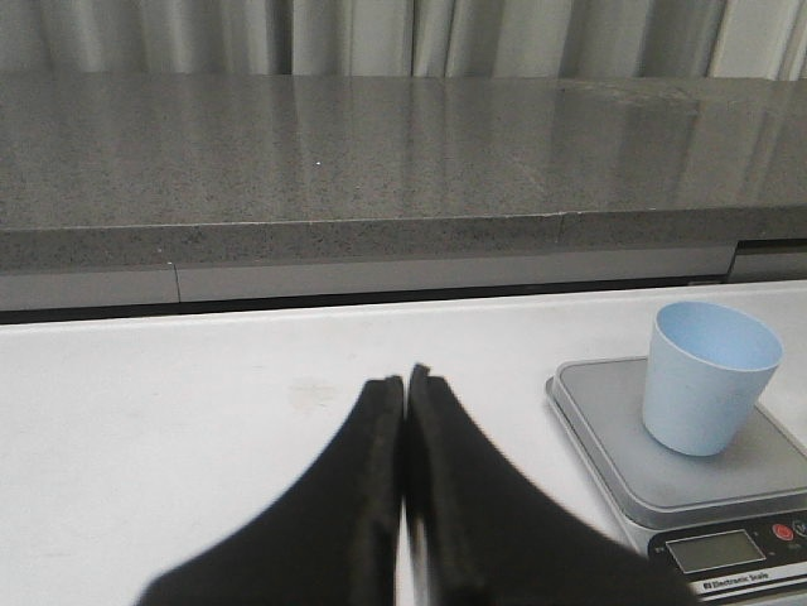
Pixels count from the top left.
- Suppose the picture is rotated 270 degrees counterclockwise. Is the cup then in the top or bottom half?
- Bottom
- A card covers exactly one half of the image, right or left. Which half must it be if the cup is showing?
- Left
